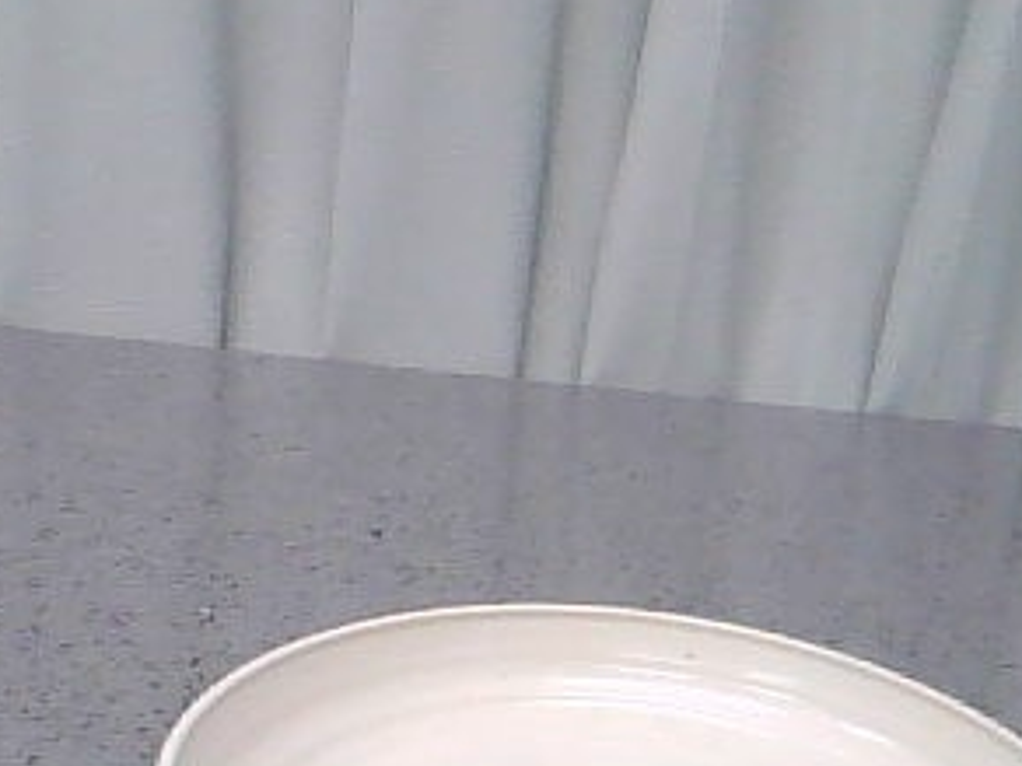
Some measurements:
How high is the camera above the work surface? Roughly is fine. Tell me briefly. It's 193 millimetres up.
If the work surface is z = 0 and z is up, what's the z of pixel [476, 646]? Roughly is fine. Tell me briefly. Its height is 23 millimetres.
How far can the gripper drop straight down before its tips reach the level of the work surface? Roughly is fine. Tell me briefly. The tips are 121 millimetres up.
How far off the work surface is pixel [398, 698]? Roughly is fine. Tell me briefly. Its height is 18 millimetres.
